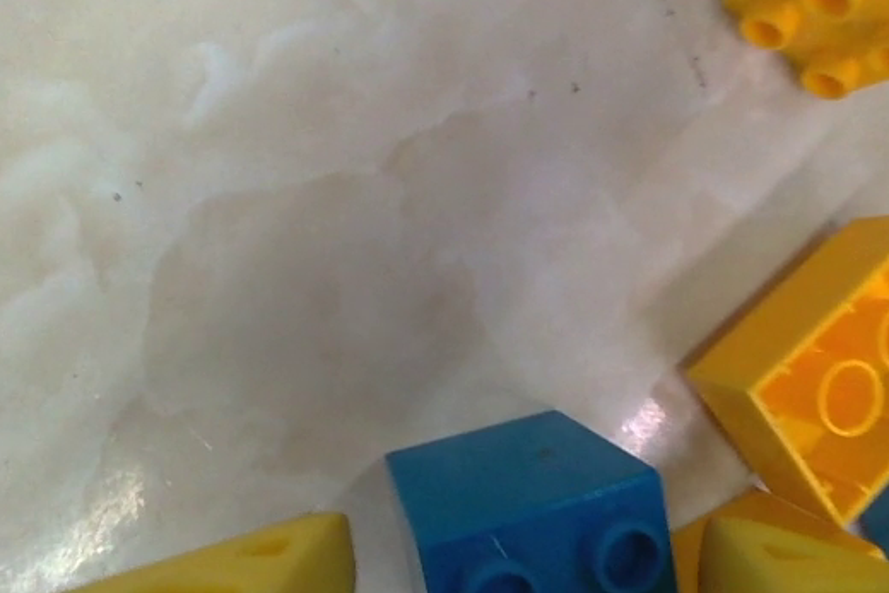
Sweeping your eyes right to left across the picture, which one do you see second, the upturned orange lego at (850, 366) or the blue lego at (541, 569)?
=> the blue lego
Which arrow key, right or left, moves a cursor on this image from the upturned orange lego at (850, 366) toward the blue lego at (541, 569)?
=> left
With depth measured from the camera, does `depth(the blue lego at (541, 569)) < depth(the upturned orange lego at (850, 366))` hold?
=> yes
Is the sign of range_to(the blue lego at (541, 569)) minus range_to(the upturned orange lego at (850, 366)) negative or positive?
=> negative
